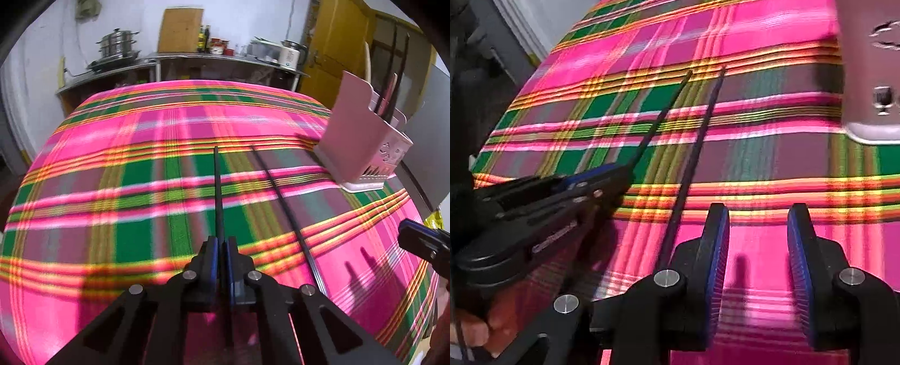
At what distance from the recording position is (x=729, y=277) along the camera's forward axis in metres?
0.181

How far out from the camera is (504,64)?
201.7 centimetres

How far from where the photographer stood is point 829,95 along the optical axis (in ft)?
0.716

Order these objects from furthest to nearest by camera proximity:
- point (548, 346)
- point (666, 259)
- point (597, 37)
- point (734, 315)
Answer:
1. point (597, 37)
2. point (666, 259)
3. point (734, 315)
4. point (548, 346)

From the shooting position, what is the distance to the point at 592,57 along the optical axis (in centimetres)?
43.0

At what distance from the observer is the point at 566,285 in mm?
232

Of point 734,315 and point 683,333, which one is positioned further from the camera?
point 734,315

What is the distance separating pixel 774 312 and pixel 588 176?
0.496 ft

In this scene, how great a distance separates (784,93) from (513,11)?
1343 millimetres

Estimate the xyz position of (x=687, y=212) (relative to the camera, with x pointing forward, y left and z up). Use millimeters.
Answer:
(219, -8, -20)

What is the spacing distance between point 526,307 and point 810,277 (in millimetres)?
235

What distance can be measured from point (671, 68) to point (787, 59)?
12.3 centimetres

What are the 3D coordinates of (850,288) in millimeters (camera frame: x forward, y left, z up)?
(71, -41, -27)

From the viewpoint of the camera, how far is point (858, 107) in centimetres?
17.3

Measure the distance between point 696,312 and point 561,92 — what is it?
390 mm

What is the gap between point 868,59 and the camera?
0.139 metres

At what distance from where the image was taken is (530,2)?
1117 millimetres

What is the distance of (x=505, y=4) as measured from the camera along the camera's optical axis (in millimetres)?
1128

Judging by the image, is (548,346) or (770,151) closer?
(548,346)

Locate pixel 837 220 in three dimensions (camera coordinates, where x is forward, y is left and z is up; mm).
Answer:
(168, -88, -23)

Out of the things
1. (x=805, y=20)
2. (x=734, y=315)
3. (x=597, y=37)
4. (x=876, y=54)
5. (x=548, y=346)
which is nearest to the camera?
(x=548, y=346)

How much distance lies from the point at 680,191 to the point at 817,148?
0.097 metres

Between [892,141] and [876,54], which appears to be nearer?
[876,54]
